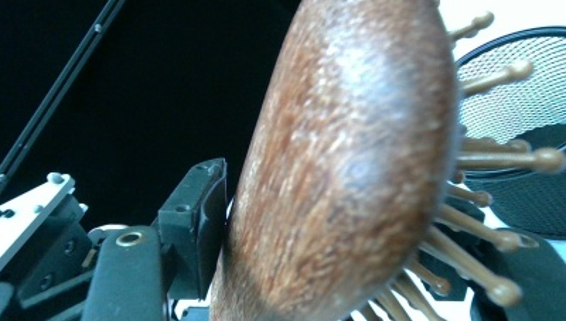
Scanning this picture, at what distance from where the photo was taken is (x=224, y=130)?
1.305 m

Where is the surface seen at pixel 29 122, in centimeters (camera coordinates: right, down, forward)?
(-76.5, -11.5, 90.8)

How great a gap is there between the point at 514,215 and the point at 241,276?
0.205 meters

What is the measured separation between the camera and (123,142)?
3.562 feet

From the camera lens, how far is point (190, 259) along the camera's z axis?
0.262 feet

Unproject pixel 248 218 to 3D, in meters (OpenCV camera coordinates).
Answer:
(-0.008, 0.014, 0.073)

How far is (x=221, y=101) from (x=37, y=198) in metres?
1.172

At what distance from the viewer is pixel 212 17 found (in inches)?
47.02

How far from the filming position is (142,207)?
3.883 feet

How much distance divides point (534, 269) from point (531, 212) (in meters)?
0.165

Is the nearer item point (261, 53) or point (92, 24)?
point (92, 24)

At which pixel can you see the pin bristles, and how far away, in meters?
[467,265], 0.061 meters

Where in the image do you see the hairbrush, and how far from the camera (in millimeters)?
(354, 156), 45 millimeters

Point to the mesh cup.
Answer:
(531, 78)

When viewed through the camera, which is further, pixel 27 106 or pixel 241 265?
pixel 27 106

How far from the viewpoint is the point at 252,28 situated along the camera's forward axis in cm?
131.4

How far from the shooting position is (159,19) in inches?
42.00

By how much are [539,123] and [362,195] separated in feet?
0.806

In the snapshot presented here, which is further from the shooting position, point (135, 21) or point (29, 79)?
point (135, 21)

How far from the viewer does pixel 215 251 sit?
0.298 feet
